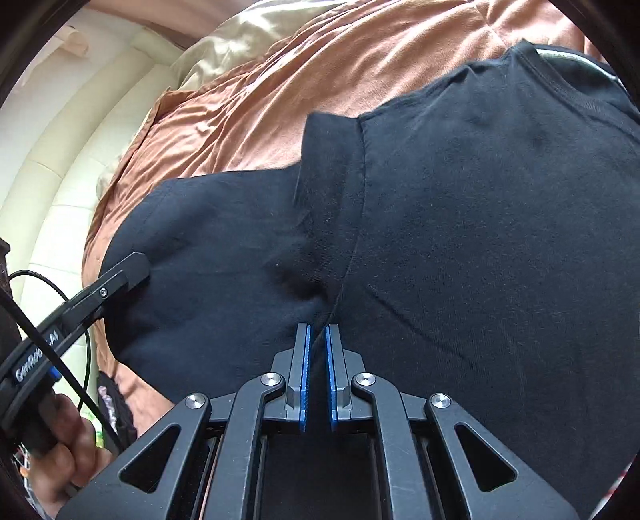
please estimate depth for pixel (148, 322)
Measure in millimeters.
148

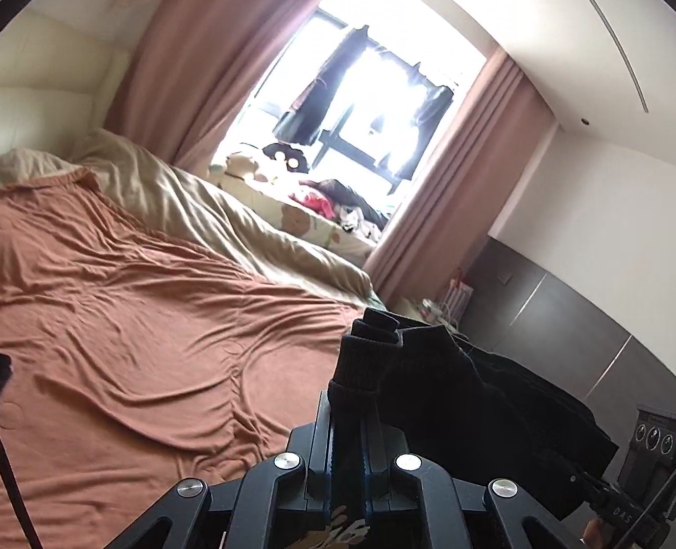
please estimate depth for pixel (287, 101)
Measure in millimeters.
1839

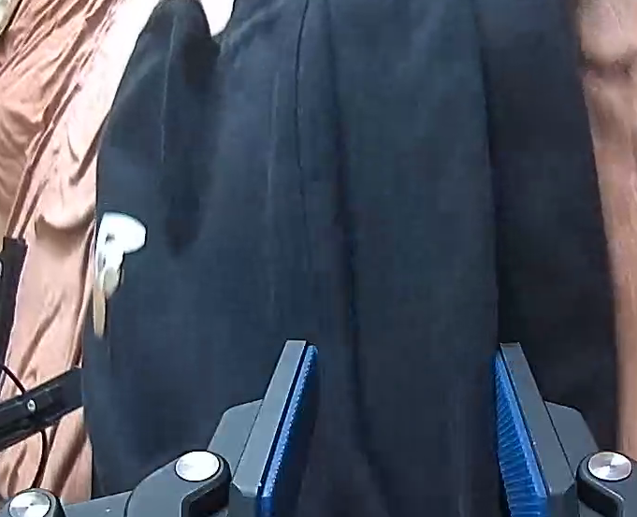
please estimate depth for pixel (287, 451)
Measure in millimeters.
96

